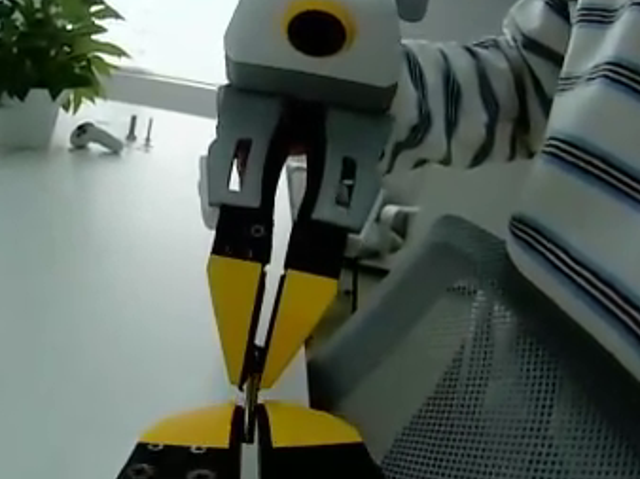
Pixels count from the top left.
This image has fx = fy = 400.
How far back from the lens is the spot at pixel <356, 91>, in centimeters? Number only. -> 16.4
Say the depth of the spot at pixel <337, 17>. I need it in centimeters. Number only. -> 13.0
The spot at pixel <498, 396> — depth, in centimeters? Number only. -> 19.5
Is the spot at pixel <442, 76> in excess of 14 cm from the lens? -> yes
